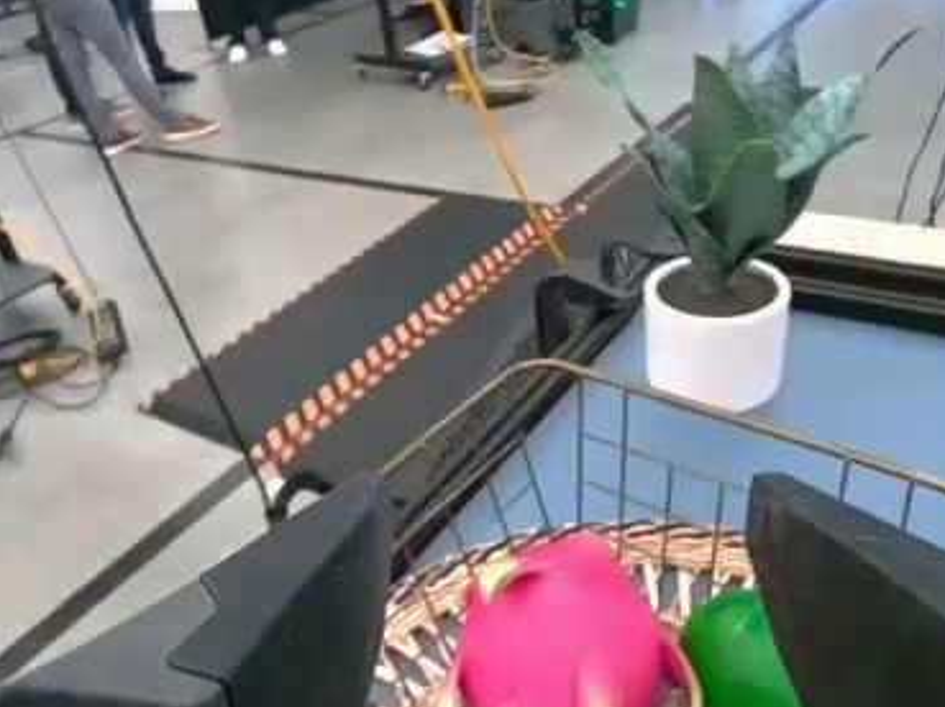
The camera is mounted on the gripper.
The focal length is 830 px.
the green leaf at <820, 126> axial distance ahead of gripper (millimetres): 397
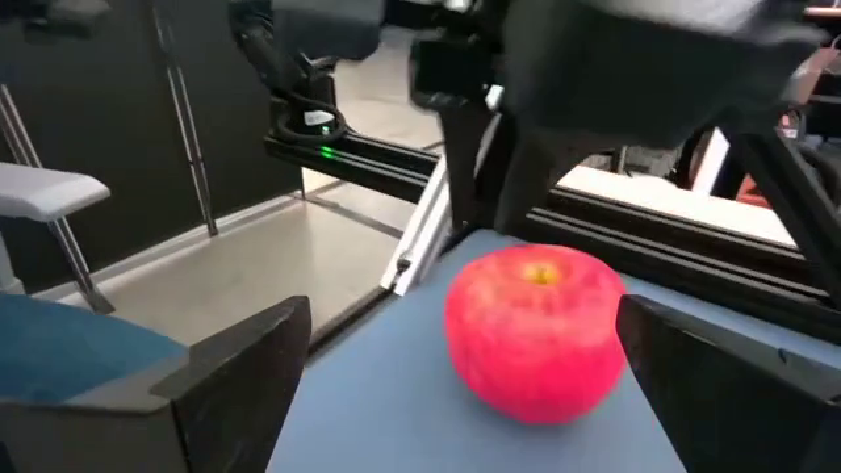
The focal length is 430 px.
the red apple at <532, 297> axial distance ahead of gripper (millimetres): 39
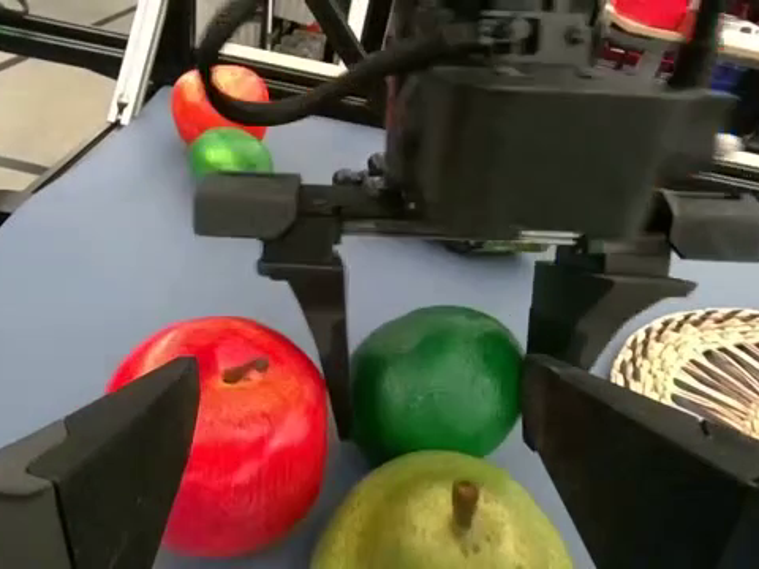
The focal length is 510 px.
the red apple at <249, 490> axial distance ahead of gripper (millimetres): 24
